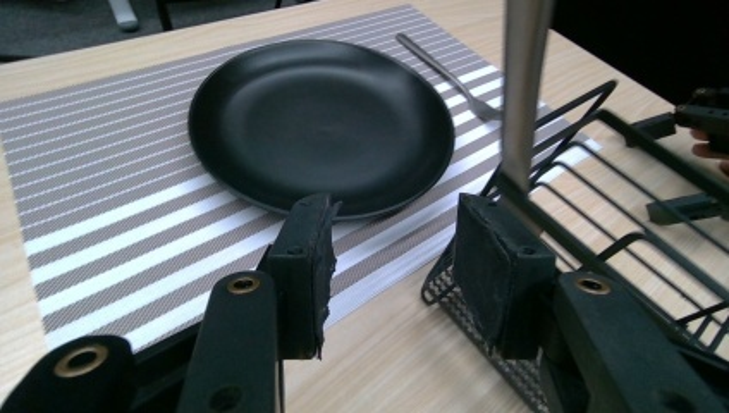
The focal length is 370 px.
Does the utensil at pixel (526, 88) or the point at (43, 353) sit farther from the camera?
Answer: The point at (43, 353), it's more distant.
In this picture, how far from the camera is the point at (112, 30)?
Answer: It's about 55.7 inches away.
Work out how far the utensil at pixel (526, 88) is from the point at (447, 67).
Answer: Roughly 12.7 inches in a straight line.
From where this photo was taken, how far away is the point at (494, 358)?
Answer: Depth: 8.7 inches.
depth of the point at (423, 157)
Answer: Approximately 11.8 inches.
